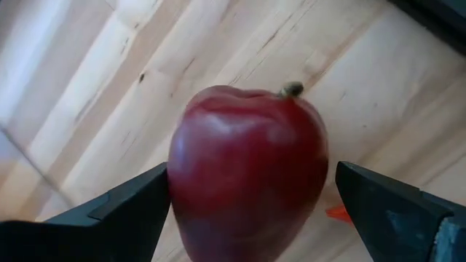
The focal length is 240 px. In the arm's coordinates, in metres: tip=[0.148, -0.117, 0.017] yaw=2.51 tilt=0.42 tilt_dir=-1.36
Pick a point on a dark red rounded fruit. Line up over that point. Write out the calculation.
Dark red rounded fruit: at (247, 175)
Going straight down, the gripper lands at: (260, 171)
Gap right in the image: about 0.002 m
Gap up in the image: about 0.007 m
Image right, in the arm's axes = (cos(yaw), sin(yaw)) = (cos(2.51), sin(2.51)) = (-0.807, 0.590)
Image up, in the arm's axes = (-sin(yaw), cos(yaw)) = (-0.590, -0.807)
Move = gap right * image right + gap up * image up = 0.002 * (-0.807, 0.590) + 0.007 * (-0.590, -0.807) = (-0.006, -0.004) m
Goal = tip + move = (0.148, -0.117) + (-0.006, -0.004) = (0.142, -0.121) m
Distance to move = sqrt((-0.006)^2 + (-0.004)^2) = 0.007 m
Lined up before moving (within 0.02 m)? 0.007 < 0.02, so yes
